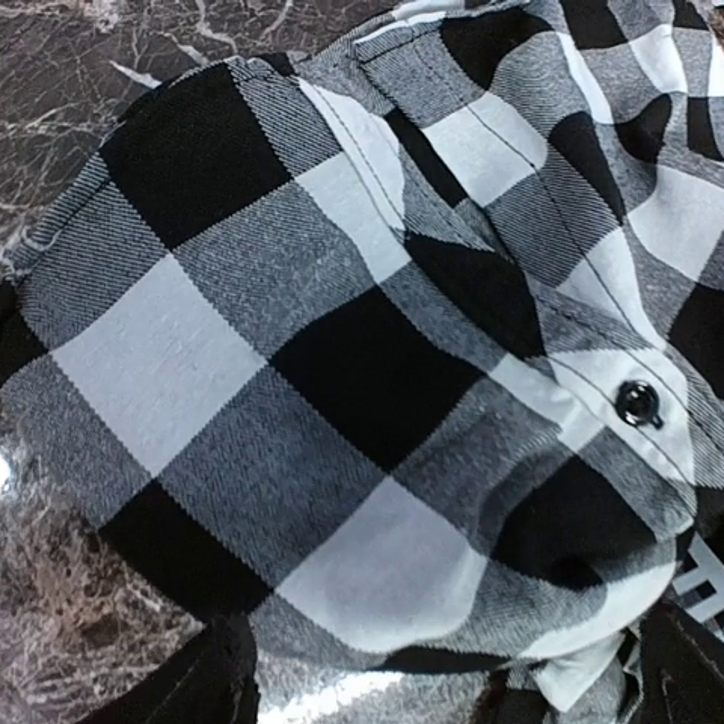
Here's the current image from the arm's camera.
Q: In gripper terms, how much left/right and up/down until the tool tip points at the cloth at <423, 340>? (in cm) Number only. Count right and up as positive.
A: -0.7, +3.7
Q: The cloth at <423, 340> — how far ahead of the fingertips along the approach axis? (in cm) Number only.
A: 6.5
